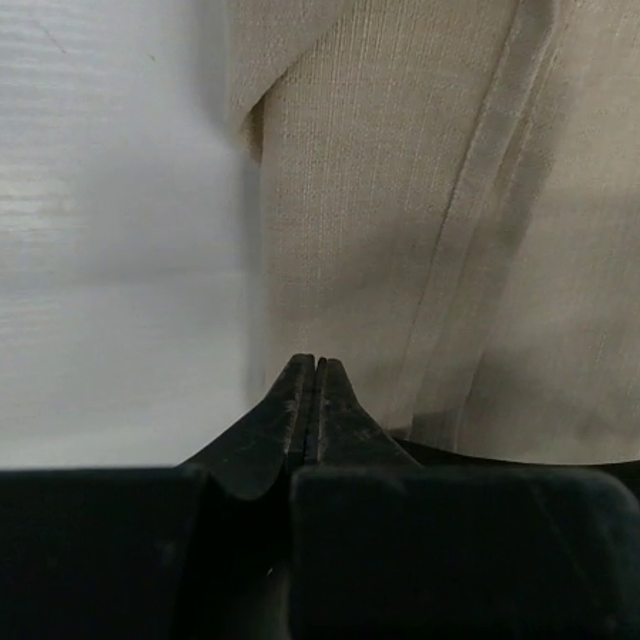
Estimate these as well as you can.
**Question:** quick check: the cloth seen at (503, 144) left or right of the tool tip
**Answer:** right

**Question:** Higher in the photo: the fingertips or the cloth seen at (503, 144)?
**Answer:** the cloth seen at (503, 144)

